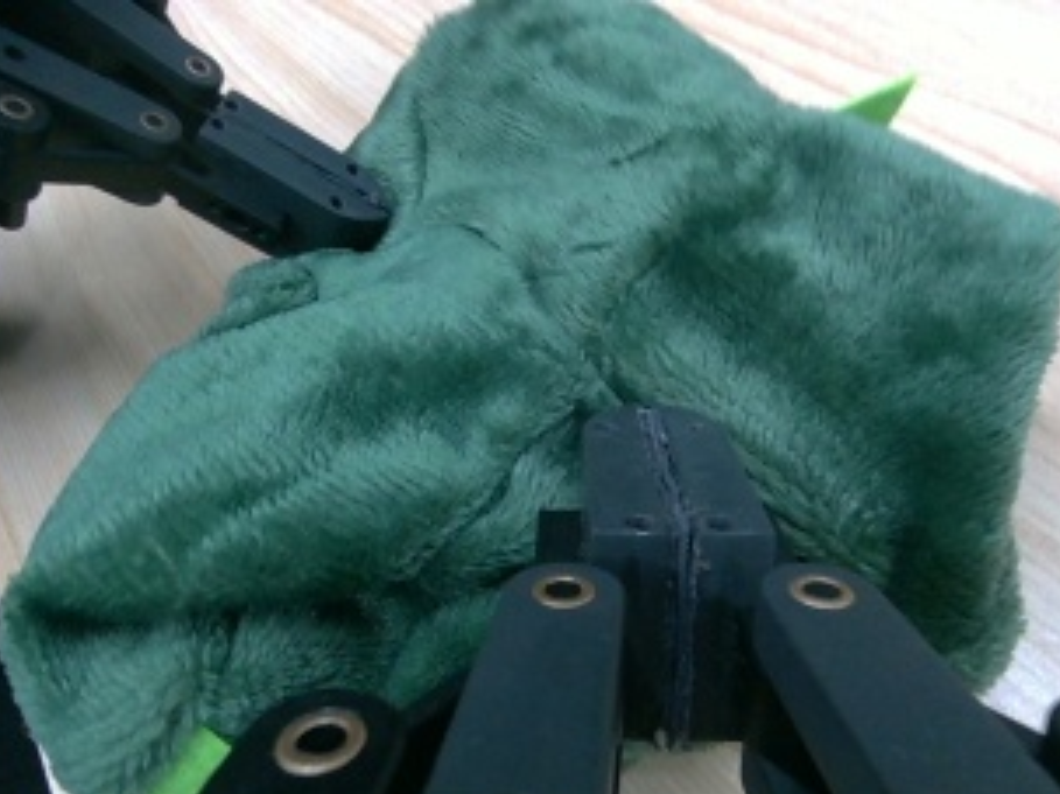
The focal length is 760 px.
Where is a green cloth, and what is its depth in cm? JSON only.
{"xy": [673, 239], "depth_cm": 13.2}
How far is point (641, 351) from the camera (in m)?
0.121
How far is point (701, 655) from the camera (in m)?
0.079
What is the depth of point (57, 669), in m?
0.089
